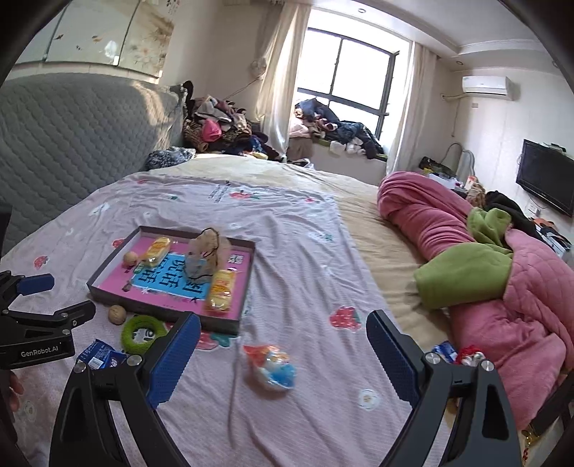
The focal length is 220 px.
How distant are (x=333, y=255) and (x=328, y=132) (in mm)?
2553

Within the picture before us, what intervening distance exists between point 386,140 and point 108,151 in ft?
10.661

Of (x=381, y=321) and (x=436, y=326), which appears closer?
(x=381, y=321)

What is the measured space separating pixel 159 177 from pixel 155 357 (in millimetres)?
975

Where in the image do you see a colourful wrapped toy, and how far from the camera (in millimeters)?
(271, 366), 232 millimeters

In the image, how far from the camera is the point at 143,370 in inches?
2.37

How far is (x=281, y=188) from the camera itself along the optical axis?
3.245ft

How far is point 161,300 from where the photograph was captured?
0.334 meters

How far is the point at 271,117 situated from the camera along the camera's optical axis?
215.7cm

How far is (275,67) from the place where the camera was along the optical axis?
1.873m

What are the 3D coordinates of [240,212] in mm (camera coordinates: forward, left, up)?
(648, 133, 118)

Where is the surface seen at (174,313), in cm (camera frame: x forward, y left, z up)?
(29.5, 16.7, -9.4)

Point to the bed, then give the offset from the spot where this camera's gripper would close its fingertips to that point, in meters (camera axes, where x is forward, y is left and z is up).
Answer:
(294,230), offset (0.492, -0.026, 0.095)

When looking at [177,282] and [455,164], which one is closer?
[177,282]

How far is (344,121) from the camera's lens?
2.696 meters

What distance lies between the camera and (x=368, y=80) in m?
2.526

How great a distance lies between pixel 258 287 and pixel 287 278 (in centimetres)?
6.5

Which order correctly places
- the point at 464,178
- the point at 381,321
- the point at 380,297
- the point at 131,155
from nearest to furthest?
the point at 381,321, the point at 380,297, the point at 131,155, the point at 464,178

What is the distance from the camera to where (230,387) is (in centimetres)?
23.2
